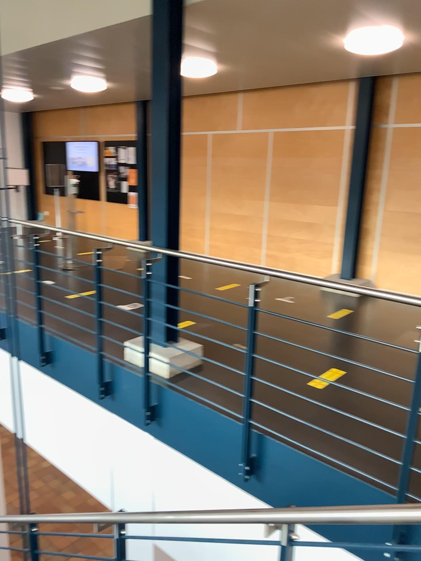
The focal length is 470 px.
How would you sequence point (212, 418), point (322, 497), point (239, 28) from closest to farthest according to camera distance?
1. point (322, 497)
2. point (212, 418)
3. point (239, 28)

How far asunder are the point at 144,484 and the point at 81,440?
85cm

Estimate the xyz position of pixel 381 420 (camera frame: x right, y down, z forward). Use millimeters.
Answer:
(1036, 883, 2805)

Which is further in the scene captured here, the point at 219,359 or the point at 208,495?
the point at 219,359

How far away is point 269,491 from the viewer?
2732mm

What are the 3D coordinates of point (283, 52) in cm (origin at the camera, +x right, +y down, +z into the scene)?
(66, -200, 420)

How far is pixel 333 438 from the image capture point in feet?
8.77

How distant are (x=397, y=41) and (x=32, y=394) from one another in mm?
4446

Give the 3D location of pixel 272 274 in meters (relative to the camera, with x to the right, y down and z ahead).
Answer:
(0.36, 0.00, 2.67)

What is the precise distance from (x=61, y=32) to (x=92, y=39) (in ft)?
1.29

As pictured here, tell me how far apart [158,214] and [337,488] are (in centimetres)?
213

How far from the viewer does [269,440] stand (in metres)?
2.72

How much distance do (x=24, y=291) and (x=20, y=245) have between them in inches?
11.0

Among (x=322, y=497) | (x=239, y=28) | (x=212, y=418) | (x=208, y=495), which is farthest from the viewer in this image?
(x=239, y=28)

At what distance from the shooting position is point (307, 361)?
385cm

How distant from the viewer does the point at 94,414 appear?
3.95m

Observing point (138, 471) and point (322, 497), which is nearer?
point (322, 497)

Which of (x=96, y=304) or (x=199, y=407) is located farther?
(x=96, y=304)

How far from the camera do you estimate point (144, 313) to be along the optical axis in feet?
10.7

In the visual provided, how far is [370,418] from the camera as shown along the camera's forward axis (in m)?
2.84

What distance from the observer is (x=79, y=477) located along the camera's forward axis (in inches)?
169

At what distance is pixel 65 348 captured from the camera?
403 centimetres

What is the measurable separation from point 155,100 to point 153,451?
258cm
